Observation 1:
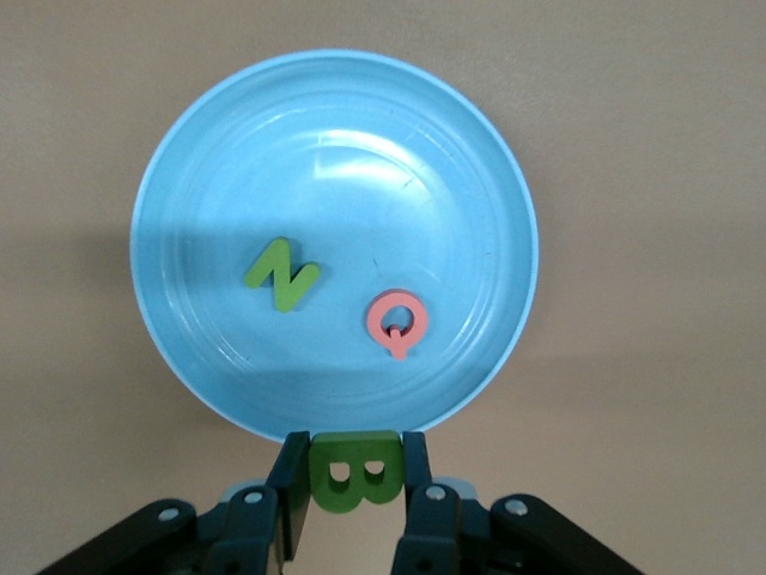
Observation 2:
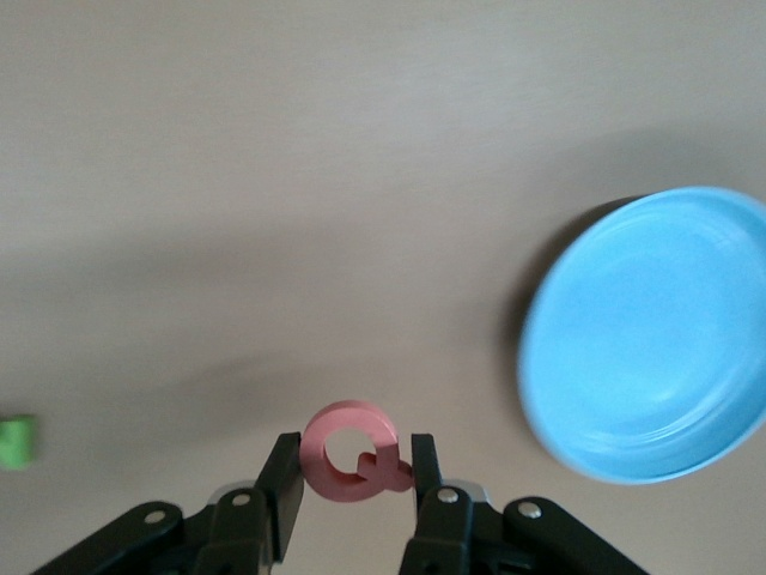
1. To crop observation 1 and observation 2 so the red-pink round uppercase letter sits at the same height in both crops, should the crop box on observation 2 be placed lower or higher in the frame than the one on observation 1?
lower
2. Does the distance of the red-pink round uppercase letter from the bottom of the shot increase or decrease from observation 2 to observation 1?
increase
